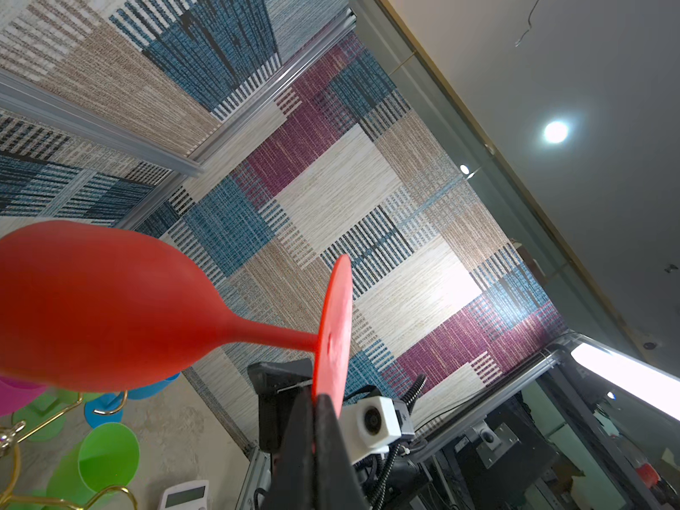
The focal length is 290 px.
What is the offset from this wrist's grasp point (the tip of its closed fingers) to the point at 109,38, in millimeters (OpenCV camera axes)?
(-315, -334, 271)

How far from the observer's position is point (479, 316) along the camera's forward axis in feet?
2.792

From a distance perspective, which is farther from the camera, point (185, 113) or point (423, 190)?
point (423, 190)

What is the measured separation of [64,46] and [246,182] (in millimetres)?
471

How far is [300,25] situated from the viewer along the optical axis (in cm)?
63.9

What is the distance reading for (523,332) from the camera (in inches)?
34.05

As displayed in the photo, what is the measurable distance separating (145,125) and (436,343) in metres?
0.889

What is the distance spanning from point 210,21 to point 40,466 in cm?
73.1

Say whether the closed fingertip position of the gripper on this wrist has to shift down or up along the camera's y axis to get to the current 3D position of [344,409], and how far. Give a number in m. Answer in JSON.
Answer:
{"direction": "down", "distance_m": 0.098}

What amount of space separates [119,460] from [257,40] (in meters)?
0.740

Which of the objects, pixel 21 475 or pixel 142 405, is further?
pixel 142 405

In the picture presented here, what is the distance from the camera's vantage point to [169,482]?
0.580m

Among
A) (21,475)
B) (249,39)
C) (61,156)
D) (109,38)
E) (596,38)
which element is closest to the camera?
(109,38)

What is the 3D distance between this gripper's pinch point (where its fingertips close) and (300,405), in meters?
0.006

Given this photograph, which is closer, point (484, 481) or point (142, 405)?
point (142, 405)

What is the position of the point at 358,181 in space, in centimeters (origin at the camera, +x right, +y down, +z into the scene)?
(4.5, -19.3, 79.5)

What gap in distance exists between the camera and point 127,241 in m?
0.121

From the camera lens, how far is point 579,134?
6.080 ft

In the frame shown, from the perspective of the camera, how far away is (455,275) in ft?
2.723

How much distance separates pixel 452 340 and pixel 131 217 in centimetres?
98.7

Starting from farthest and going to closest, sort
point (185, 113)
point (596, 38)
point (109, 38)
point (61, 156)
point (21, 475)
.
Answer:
point (596, 38) > point (185, 113) > point (61, 156) > point (21, 475) > point (109, 38)

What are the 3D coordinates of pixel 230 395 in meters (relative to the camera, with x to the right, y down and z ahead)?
(-0.340, 0.401, 0.860)

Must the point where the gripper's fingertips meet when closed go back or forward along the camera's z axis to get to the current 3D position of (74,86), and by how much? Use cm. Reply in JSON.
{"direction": "forward", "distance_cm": 29.2}

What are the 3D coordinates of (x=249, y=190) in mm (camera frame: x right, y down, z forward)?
(-263, -175, 796)

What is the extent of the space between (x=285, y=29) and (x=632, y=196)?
221.8 centimetres

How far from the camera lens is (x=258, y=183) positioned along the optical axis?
0.795 meters

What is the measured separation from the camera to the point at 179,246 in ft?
2.663
